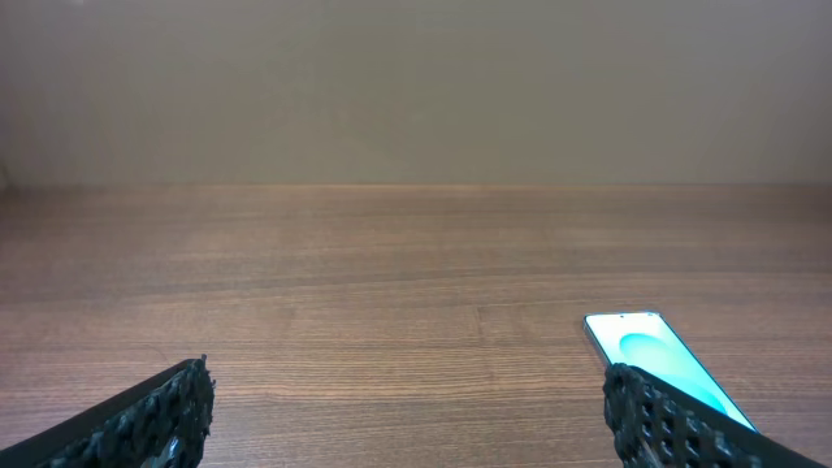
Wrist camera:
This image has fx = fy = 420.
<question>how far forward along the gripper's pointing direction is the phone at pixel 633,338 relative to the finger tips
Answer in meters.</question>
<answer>about 0.202 meters</answer>
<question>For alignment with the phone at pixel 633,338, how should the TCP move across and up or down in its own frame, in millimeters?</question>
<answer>right by 178 millimeters and down by 155 millimeters</answer>
